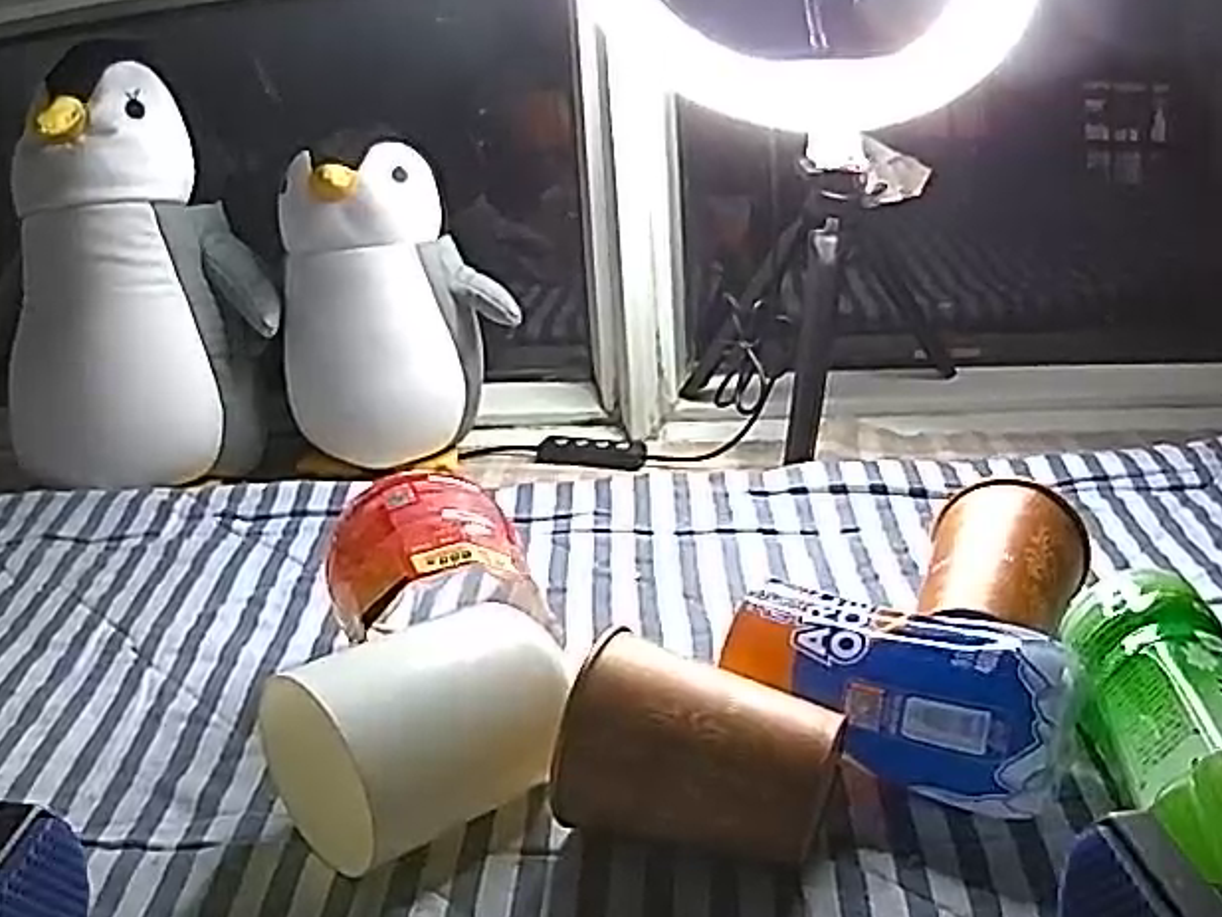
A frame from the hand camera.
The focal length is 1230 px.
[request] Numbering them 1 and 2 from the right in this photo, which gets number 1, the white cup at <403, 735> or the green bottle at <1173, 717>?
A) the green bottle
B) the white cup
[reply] A
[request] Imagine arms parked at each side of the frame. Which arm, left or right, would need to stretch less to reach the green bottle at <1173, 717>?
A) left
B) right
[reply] B
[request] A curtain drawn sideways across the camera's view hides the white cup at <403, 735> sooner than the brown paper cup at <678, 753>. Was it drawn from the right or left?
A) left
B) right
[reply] A
